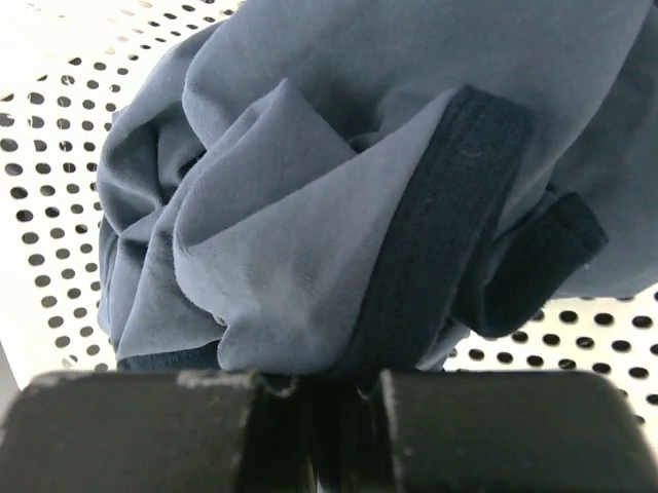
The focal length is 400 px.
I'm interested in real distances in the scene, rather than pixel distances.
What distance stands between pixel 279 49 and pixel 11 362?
21.1 cm

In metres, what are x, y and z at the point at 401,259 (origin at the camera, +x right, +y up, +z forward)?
(0.012, -0.001, 0.069)

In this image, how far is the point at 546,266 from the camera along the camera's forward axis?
0.087 m

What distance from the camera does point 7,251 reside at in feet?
0.652

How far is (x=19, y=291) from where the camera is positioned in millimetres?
203

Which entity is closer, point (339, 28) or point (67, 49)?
point (339, 28)

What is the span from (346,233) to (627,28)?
0.069m

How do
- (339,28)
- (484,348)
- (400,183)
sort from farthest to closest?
(484,348), (339,28), (400,183)

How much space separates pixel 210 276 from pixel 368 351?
0.125 feet

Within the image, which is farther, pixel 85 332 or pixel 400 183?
pixel 85 332

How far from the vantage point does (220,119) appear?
0.110m

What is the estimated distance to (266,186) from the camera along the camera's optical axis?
0.299ft

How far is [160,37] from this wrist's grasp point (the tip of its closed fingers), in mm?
153

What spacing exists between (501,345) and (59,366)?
224 millimetres

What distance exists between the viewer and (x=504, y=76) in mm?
85

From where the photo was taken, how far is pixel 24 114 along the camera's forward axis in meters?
0.193

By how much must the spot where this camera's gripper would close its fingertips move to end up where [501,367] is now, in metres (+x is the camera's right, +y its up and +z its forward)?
(0.075, -0.031, 0.025)

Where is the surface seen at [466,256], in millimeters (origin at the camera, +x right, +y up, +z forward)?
(23, -1, 69)

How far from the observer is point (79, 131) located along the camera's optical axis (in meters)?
0.213

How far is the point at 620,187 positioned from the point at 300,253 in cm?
8.7

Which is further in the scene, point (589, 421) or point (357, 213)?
point (357, 213)

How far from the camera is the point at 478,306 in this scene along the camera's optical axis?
78 mm

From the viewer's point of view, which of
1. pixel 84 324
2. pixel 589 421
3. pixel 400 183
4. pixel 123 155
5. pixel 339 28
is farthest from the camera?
pixel 84 324

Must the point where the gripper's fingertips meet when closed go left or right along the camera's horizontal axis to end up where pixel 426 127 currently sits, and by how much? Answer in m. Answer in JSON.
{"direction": "right", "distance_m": 0.019}

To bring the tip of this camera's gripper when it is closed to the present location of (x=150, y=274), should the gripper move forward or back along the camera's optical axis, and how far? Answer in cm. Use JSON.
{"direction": "back", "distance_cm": 3.8}

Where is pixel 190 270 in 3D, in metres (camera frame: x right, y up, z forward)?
(-0.031, -0.004, 0.089)

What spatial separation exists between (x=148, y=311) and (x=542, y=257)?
0.104 meters
